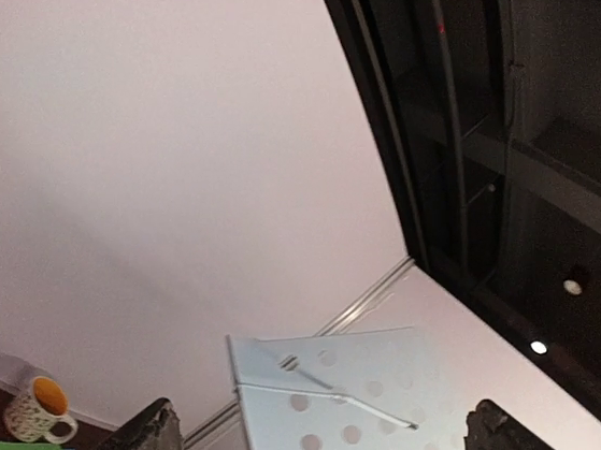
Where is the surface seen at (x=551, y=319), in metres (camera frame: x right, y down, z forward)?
(2.342, 0.877, 2.751)

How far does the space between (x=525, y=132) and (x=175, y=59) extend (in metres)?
2.188

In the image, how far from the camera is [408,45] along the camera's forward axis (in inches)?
94.51

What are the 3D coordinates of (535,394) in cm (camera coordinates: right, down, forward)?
(58.1, 42.0, 69.7)

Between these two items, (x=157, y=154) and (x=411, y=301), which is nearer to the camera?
(x=157, y=154)

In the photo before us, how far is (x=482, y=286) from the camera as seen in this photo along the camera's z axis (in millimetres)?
3523

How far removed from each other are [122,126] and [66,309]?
35.4cm

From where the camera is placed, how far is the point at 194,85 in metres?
0.522

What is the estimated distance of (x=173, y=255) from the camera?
0.653 m

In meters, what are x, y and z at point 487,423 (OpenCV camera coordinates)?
(0.049, 0.053, 0.077)

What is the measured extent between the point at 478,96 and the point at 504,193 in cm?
85.7

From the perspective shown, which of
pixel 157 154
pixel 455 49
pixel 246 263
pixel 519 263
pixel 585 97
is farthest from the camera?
pixel 519 263

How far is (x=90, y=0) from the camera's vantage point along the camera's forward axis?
36.9cm

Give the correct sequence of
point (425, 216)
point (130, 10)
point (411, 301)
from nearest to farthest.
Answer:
point (130, 10) → point (411, 301) → point (425, 216)

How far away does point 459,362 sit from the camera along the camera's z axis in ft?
2.746

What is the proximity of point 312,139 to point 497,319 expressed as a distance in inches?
135.07

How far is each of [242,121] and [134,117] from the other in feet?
0.609

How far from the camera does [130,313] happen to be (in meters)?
0.655

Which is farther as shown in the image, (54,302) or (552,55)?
(552,55)

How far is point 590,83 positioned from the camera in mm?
1428

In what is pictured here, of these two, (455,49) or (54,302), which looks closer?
(54,302)

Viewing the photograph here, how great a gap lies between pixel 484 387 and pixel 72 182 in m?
0.986

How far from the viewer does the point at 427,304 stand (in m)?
0.978
